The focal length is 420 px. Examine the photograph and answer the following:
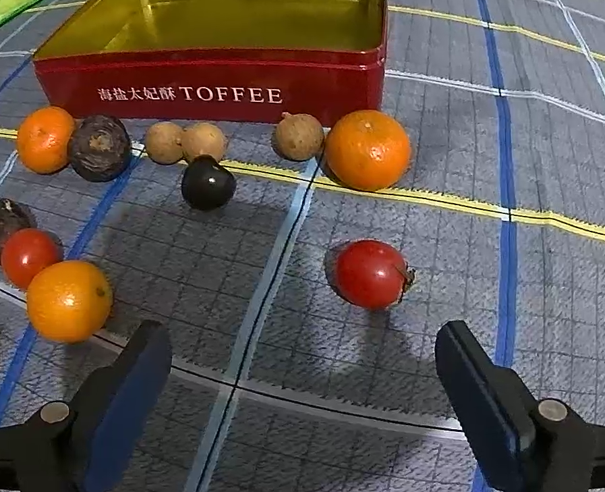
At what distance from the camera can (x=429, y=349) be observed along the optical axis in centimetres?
16.0

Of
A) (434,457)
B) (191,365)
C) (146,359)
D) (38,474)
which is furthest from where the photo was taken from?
(191,365)

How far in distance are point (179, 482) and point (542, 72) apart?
34.7cm

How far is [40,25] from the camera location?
361mm

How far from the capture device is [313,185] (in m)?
0.207

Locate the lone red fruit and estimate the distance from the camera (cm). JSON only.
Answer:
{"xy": [369, 274], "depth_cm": 15.7}

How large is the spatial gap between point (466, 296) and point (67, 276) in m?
0.168

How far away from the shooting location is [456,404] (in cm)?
9.3

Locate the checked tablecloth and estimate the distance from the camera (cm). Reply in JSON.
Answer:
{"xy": [576, 177], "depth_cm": 20.5}

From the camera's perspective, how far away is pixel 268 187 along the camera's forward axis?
0.680 ft

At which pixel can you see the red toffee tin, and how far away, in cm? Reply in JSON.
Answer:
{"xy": [211, 89], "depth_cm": 21.8}

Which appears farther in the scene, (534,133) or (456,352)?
(534,133)

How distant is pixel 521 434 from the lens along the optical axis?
6.6 centimetres

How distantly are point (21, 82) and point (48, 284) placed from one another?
0.864 ft

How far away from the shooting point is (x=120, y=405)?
7.7 centimetres

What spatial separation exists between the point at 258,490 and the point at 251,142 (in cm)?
17.4

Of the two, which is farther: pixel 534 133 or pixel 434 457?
pixel 534 133

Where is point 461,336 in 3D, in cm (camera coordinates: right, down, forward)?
(3.9, 2.3, 9.7)

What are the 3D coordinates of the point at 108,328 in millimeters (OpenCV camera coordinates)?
(-87, 38, 170)

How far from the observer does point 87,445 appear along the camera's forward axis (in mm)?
63
